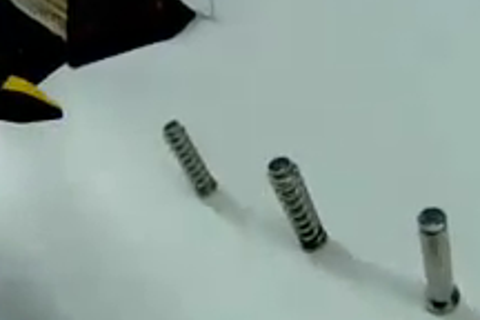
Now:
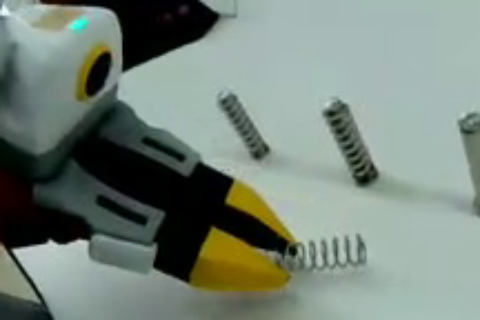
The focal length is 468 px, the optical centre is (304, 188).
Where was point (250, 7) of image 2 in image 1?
[227, 10]
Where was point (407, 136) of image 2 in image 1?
[365, 198]
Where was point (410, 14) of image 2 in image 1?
[391, 45]
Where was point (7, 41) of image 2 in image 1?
moved
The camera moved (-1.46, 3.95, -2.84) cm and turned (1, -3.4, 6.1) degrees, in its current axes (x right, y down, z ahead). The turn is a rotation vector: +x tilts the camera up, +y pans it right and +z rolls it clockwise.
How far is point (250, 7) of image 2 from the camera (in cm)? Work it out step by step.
Match in image 1: (227, 10)
Lens distortion: too large to triangulate
Depth: about 65.9 cm
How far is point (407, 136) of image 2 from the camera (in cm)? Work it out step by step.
Match in image 1: (365, 198)
Lens distortion: small
Corrected for the turn = (365, 198) rotated by (-1, 3.4, -6.1) degrees = (395, 198)
Disparity in y = 198 - 136 = 62 px
Pixels from centre = 198 - 188 = 10 px
Depth = (focal length * move down - pixels from centre * move ahead) / disparity = (468 * 3.95 - 10 * (-2.84)) / 62 = (1848.6 - (-28.4)) / 62 = 1877 / 62 = 30.3 cm
